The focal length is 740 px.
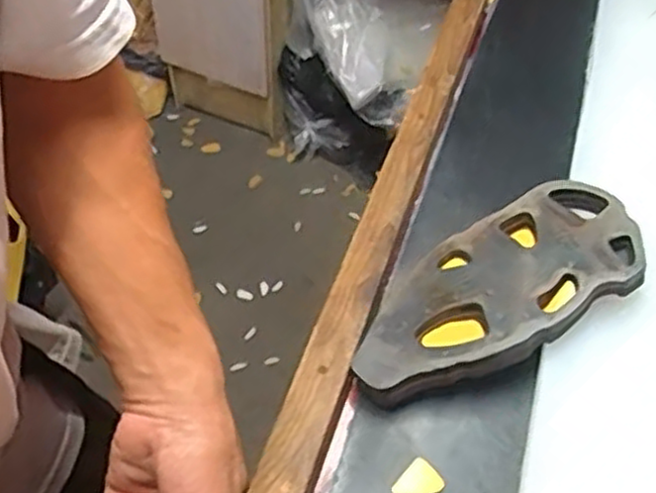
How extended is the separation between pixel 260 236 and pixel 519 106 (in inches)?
45.77

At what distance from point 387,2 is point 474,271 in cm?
116.8

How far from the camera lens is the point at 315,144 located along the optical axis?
1851 millimetres

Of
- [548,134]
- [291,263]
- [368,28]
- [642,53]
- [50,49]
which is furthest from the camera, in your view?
[291,263]

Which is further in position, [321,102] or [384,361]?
[321,102]

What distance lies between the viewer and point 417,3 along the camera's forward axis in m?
1.522

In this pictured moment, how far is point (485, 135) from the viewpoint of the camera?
26.28 inches

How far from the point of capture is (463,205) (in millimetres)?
607

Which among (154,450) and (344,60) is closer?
(154,450)

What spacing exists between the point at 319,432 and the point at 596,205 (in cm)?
26.5

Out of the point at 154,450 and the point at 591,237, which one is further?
the point at 591,237

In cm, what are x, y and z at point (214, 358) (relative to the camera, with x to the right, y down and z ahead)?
(-6.6, 6.5, 44.1)

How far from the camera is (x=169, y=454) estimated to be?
16.52 inches

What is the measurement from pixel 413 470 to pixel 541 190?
0.745ft

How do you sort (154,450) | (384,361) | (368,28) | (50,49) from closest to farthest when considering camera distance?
(50,49) < (154,450) < (384,361) < (368,28)

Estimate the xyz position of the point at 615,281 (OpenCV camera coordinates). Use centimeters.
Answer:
(19.0, 2.3, 48.0)

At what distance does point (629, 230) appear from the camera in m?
0.505

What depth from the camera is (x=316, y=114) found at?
1.755 meters

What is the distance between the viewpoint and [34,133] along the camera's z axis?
40.5 centimetres

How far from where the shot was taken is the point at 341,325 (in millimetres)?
508

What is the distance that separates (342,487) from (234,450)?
0.073 meters

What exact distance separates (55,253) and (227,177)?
1.464 metres

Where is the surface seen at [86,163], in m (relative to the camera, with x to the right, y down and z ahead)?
(-0.130, -0.045, 0.410)
